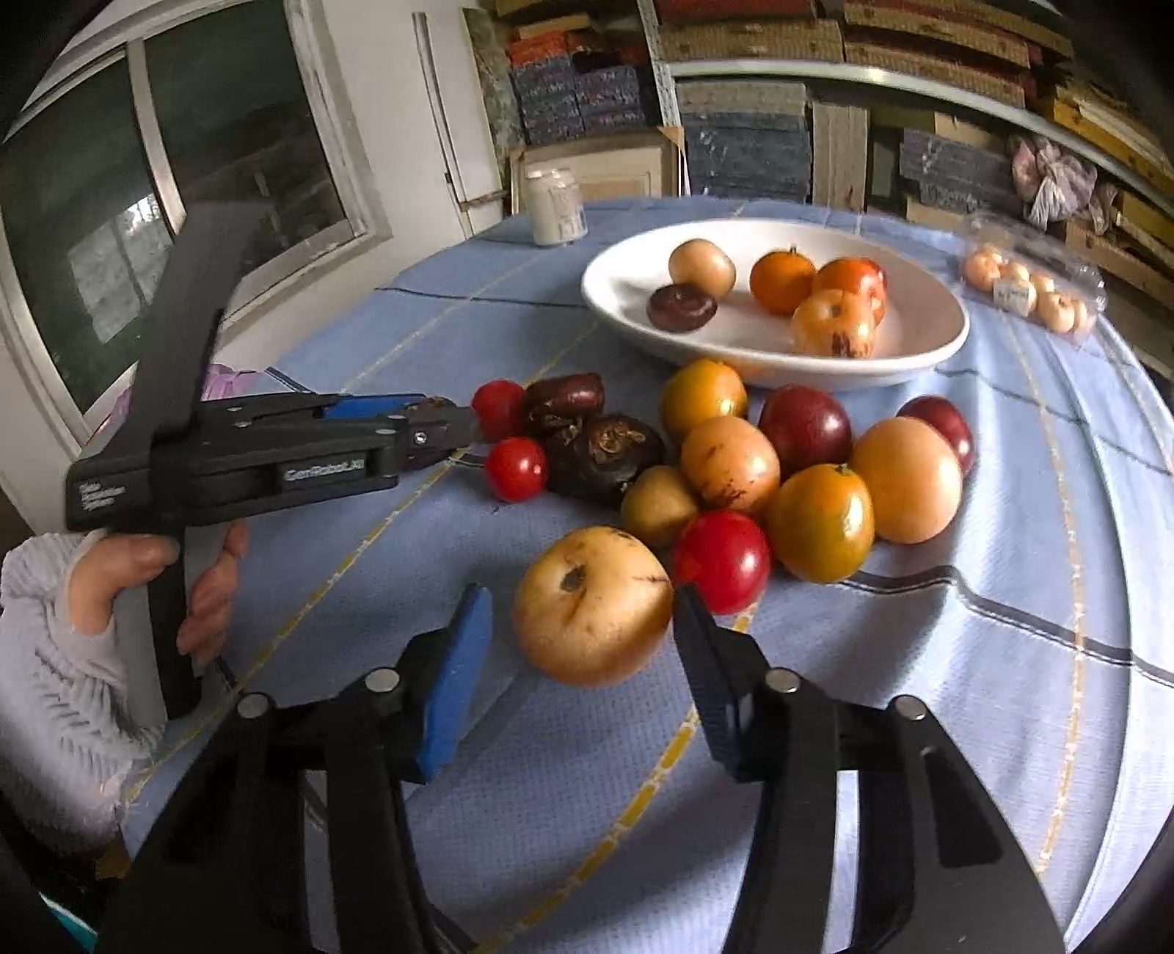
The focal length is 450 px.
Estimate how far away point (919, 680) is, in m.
0.10
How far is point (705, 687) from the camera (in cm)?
8.8
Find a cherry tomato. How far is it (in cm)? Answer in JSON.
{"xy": [723, 551], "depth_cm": 12.7}
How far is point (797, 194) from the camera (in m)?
1.02
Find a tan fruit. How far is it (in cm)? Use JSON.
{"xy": [593, 604], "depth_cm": 11.2}
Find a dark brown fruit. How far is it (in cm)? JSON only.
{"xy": [679, 310], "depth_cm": 24.1}
